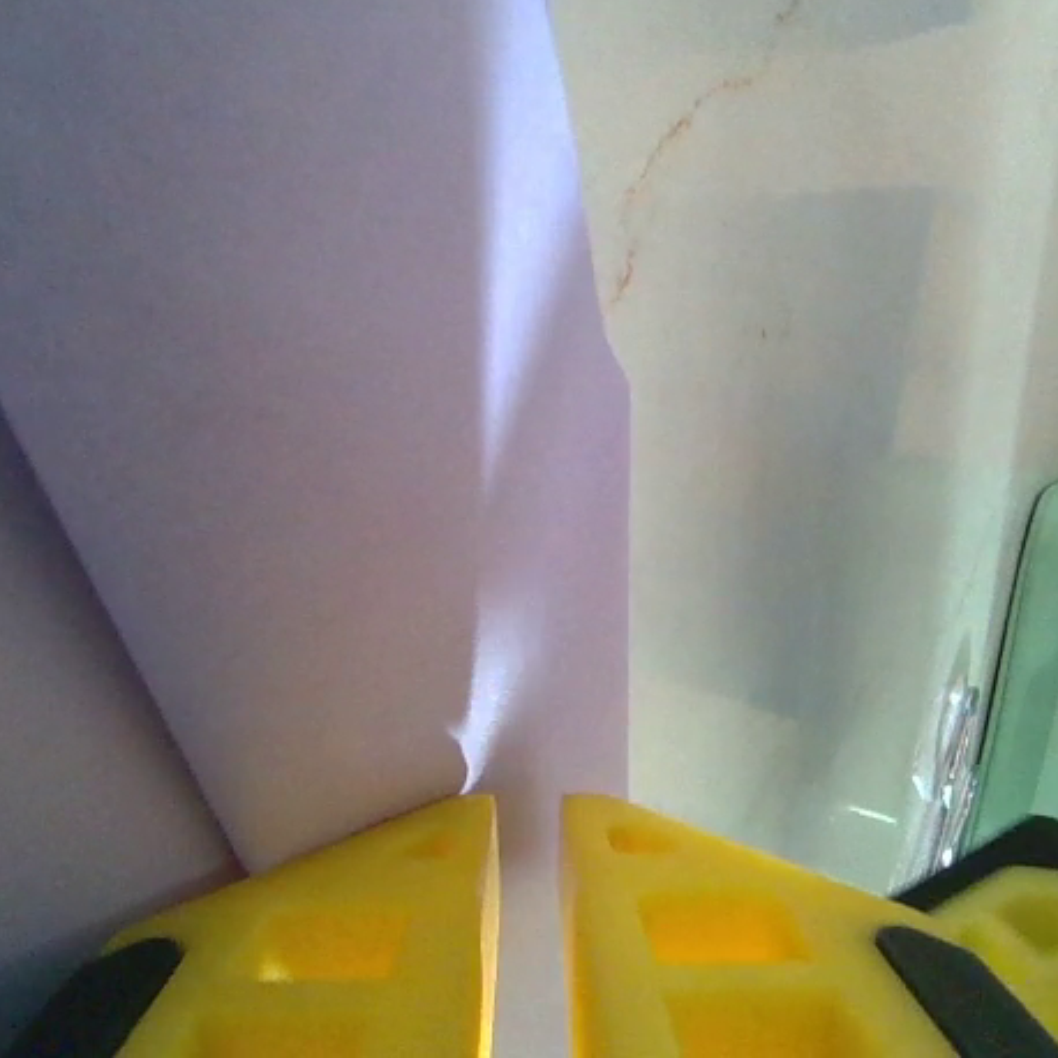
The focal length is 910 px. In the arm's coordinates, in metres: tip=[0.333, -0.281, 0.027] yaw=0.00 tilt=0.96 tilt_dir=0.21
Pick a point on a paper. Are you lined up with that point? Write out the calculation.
Paper: pixel (301, 389)
Where the gripper would land if lowered straight down: (459, 812)
Gap right in the image: about -0.018 m
Gap up in the image: about 0.049 m
Image right, in the arm's axes = (cos(yaw), sin(yaw)) = (cos(0.00), sin(0.00)) = (1.000, 0.000)
Image up, in the arm's axes = (-sin(yaw), cos(yaw)) = (0.000, 1.000)
Move = gap right * image right + gap up * image up = -0.018 * (1.000, 0.000) + 0.049 * (0.000, 1.000) = (-0.018, 0.049) m
New position = tip + move = (0.333, -0.281) + (-0.018, 0.049) = (0.315, -0.232) m
Distance to move = sqrt((-0.018)^2 + 0.049^2) = 0.052 m
Lined up (within 0.02 m)? 0.052 >= 0.02, so no
